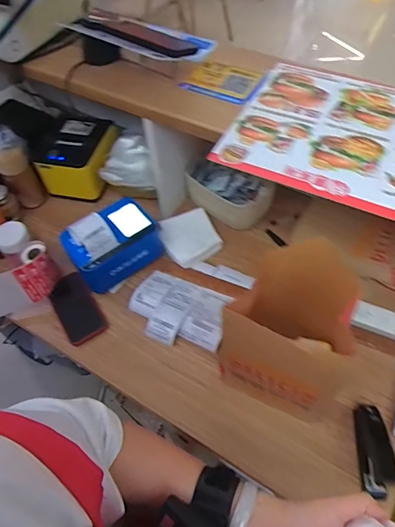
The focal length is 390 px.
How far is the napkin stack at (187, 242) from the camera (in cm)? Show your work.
Endpoints: (165, 249), (213, 226)
Physical size: about 12.4 cm
Size in pixels = sqrt((213 - 165)^2 + (249 - 226)^2) = 53 px
Depth = focal length * physical size / size in pixels = 390 * 12.4 / 53 = 91.2 cm
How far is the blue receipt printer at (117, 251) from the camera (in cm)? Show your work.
Endpoints: (75, 267), (151, 217)
Physical size: about 20.1 cm
Size in pixels = sqrt((151 - 75)^2 + (267 - 217)^2) = 91 px
Depth = focal length * physical size / size in pixels = 390 * 20.1 / 91 = 86.1 cm
